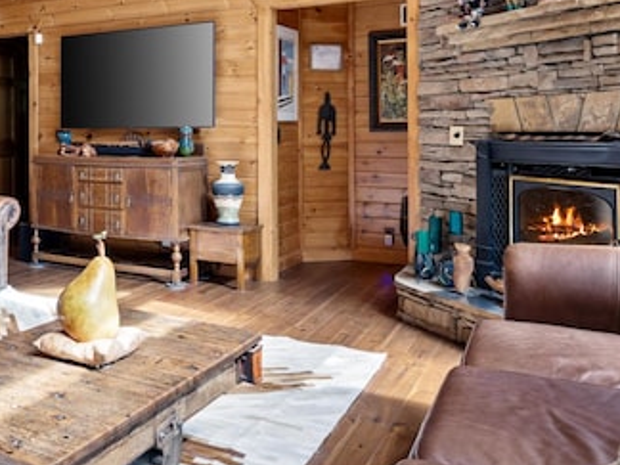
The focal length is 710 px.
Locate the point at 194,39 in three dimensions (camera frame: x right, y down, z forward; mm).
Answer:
(-900, -1487, 5404)

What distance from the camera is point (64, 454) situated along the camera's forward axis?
4.60ft

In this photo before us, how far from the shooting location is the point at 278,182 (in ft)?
18.4

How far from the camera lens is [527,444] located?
57.1 inches

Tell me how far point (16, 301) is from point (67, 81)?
2.30 m

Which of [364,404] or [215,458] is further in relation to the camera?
[364,404]

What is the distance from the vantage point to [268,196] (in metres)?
5.39

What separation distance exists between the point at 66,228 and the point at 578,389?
4.64m

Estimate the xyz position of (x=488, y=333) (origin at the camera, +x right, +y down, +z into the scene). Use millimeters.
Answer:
(519, 299, 2132)

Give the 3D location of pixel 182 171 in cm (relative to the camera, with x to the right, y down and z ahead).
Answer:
(-95, -45, 515)

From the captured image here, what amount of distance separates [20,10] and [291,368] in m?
4.72

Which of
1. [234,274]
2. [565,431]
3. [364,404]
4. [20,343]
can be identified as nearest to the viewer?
[565,431]

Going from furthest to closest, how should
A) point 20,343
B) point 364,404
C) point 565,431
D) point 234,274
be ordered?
point 234,274 → point 364,404 → point 20,343 → point 565,431

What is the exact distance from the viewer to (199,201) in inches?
212

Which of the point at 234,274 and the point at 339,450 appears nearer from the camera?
the point at 339,450

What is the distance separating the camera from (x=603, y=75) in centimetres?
351

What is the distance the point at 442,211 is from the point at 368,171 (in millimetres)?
1877

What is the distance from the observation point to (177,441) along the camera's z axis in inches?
72.9

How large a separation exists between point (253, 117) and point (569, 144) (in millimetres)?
2563

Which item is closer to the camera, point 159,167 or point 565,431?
point 565,431

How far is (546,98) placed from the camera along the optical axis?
374 centimetres

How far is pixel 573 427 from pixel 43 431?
114 cm

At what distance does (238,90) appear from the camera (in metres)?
5.42
